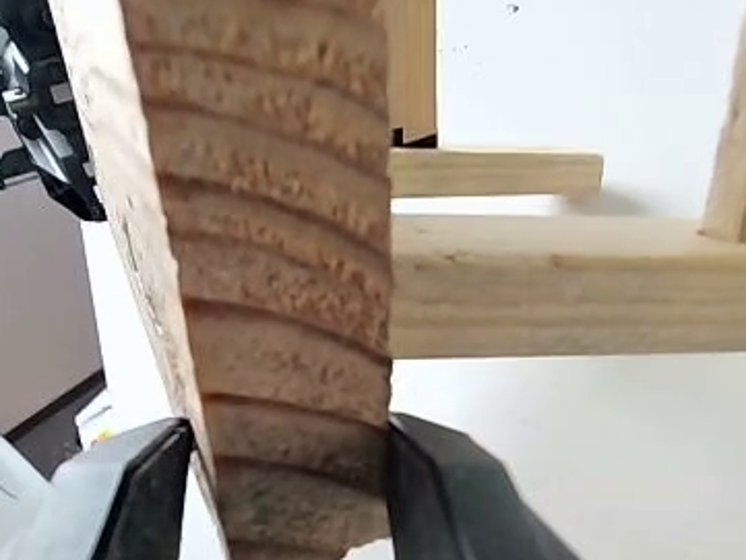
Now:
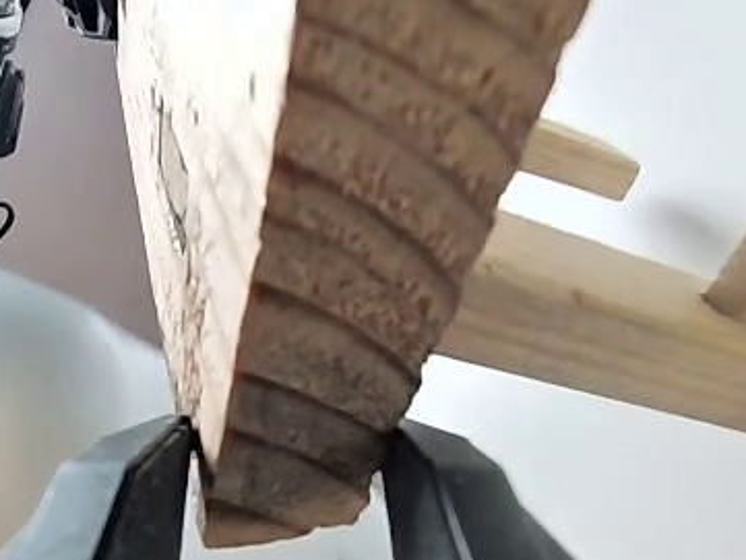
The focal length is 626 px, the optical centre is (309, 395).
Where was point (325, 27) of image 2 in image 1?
moved
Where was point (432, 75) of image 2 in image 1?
moved
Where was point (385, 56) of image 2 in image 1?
moved
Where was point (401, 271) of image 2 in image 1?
moved
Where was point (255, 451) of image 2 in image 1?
moved
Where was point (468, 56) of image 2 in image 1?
moved
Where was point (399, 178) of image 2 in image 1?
moved
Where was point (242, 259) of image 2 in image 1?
moved
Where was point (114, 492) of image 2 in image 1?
on the gripper
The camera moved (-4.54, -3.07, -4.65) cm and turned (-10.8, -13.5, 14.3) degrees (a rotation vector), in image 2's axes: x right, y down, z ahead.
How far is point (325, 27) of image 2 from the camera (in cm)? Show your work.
Match in image 1: it moved, so can't triangulate
Estimated depth ≈ 6.4 cm
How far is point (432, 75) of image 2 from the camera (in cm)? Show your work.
Match in image 1: it moved, so can't triangulate
Estimated depth ≈ 6.7 cm
